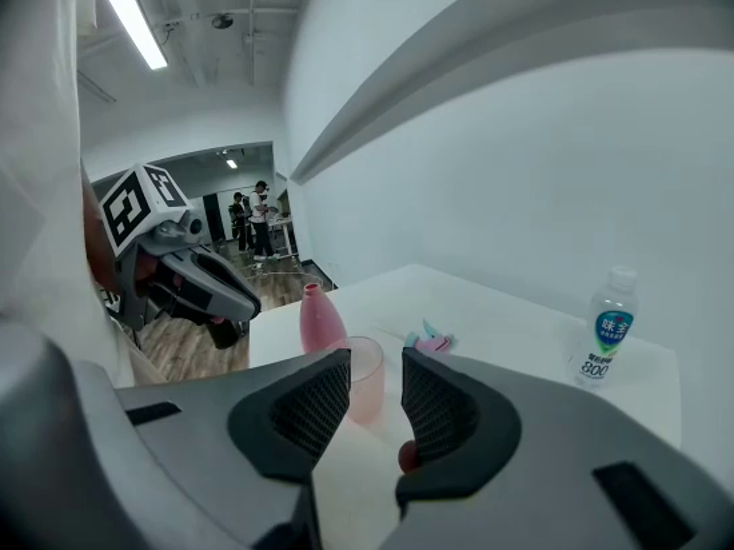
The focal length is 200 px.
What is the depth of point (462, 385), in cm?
6.7
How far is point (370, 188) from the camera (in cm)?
110.6
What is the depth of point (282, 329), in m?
0.449
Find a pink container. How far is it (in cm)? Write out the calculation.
Position in the image: (322, 329)
Edge pixels: (301, 319), (338, 314)
Size in pixels = √((338 − 301)² + (319 − 314)²) = 37 px
Actual size ≈ 6.1 cm
Distance from the camera = focal length × actual size ÷ size in pixels = 200 × 6.1 ÷ 37 = 33.0 cm
